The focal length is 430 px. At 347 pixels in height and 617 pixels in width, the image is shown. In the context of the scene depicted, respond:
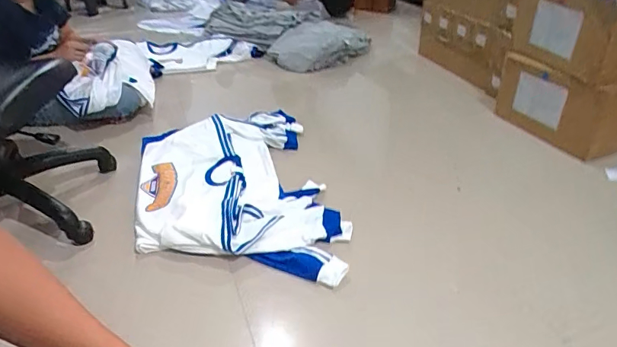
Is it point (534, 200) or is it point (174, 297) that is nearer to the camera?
point (174, 297)

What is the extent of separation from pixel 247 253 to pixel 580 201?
1.049 meters

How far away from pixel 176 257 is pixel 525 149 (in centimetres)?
116.9

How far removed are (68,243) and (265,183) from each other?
1.843 feet

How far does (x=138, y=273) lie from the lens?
3.641 feet

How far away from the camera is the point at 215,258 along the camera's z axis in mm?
1092

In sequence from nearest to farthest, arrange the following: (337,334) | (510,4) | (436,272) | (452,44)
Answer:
(337,334) → (436,272) → (510,4) → (452,44)

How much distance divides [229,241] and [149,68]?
1433 mm

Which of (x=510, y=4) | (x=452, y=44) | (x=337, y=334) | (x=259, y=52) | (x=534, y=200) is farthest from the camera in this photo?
(x=259, y=52)

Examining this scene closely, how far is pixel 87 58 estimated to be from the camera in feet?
5.884

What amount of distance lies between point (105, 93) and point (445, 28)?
1.469 m

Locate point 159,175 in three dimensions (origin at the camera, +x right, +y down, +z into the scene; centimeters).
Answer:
(-47.1, 0.6, 137.0)

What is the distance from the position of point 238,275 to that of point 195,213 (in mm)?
218

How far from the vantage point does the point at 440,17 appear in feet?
6.048

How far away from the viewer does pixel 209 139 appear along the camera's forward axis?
5.021ft

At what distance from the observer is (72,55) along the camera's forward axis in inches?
61.10

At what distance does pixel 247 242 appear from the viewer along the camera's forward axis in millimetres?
1097

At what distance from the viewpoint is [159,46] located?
2.637 meters

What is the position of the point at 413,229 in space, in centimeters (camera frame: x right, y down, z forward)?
(34.5, 18.3, 141.9)

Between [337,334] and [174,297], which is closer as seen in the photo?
[337,334]

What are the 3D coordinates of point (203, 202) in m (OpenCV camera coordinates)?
(-0.294, 0.080, 1.207)

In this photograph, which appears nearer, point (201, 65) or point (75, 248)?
point (75, 248)

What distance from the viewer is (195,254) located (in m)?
1.103
